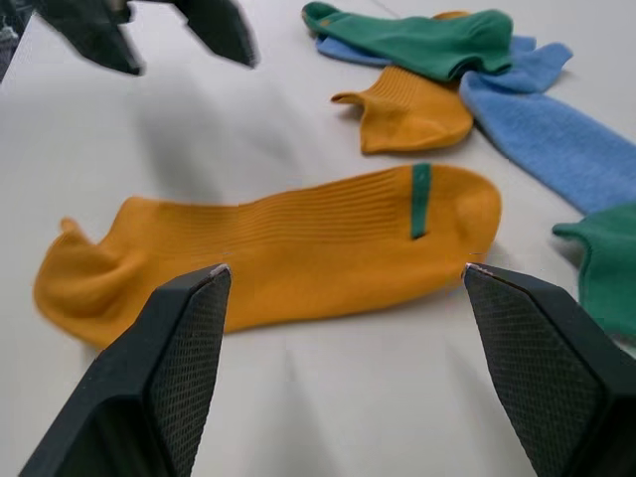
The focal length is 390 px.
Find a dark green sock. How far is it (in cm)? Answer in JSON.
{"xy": [435, 49], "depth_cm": 31.7}
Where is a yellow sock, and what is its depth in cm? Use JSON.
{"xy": [374, 240], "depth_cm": 19.4}
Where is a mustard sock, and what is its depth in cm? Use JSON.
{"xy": [413, 113], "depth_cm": 26.1}
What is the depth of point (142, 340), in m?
0.064
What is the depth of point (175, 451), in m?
0.064
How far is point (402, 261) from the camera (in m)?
0.183
